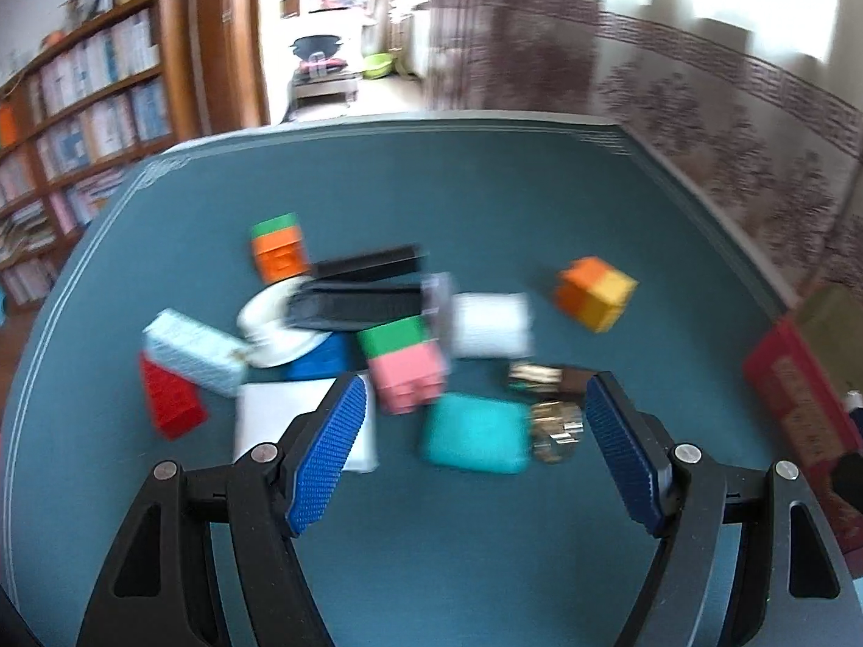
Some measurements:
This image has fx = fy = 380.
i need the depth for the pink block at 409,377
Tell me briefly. About 182 mm from the camera.
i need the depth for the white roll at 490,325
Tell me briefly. About 209 mm from the camera.
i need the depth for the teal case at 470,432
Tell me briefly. About 178 mm from the camera.
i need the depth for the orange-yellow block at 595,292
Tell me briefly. About 237 mm from the camera.
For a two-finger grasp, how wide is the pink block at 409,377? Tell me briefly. Looks like 37 mm.
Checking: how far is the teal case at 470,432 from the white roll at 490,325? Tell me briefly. Roughly 61 mm.
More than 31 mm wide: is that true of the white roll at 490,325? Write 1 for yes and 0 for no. 1
